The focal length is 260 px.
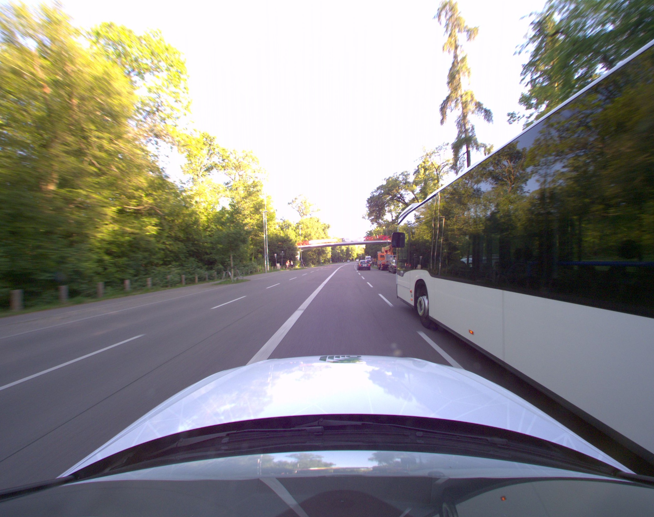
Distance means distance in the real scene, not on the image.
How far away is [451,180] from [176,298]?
11.4 meters

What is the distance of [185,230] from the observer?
83.7 ft

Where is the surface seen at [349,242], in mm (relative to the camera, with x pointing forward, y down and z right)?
(64431, -4058, 5843)

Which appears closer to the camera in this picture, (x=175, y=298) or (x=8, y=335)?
(x=8, y=335)

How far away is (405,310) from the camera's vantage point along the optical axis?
7481 millimetres

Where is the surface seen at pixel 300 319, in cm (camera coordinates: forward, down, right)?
(677, 158, -68)

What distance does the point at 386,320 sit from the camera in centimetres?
633

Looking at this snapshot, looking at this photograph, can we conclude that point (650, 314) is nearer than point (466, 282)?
Yes

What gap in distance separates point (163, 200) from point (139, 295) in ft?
25.9

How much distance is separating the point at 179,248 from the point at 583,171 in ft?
82.6

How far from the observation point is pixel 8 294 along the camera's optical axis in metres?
9.95

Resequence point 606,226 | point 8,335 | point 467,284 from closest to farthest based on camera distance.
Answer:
point 606,226
point 467,284
point 8,335

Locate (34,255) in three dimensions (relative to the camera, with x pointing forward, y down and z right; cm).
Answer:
(1106, -13, -1199)

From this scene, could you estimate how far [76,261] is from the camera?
474 inches

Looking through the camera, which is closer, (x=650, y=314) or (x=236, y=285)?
(x=650, y=314)

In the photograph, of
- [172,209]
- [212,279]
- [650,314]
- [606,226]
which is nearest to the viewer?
[650,314]

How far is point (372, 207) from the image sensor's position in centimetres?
4174

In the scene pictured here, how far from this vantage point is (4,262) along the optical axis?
9925 millimetres

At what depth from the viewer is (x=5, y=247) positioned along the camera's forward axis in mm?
9606

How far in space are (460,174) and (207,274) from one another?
2271cm

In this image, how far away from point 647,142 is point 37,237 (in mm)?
17251

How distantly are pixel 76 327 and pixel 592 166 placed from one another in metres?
10.7

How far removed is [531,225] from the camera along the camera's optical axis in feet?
18.3
